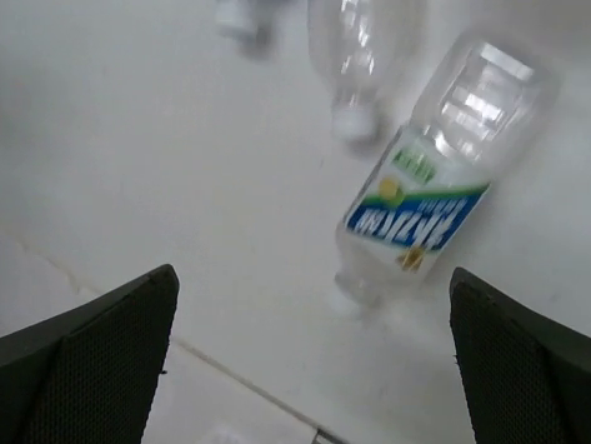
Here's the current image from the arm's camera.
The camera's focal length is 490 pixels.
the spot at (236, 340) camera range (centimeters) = 42.4
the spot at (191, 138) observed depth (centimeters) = 41.6
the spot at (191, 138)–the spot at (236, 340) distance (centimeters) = 17.5
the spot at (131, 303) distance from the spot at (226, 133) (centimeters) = 29.5
